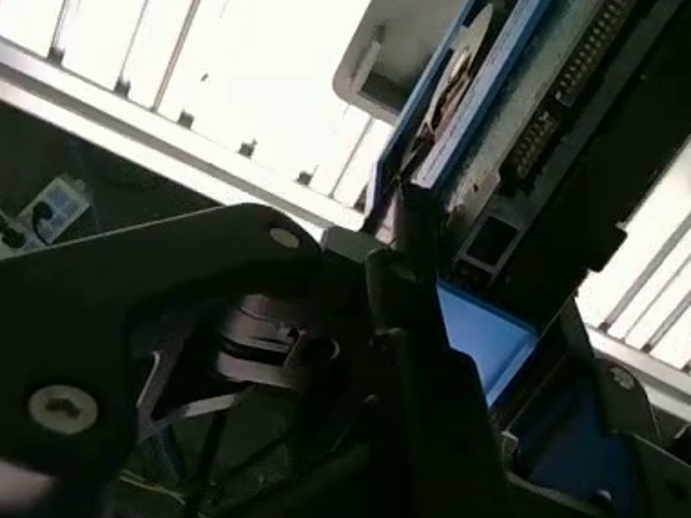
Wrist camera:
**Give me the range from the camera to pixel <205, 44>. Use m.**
0.440 metres.

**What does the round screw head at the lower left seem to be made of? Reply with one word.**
Metal

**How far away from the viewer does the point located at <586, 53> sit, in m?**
0.113 metres.

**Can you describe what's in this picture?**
A dark mechanical gripper is seen close up beside a device with blue edges and rows of metallic contacts, with a bright white slatted surface behind them.

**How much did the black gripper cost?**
The photo can't tell me that.

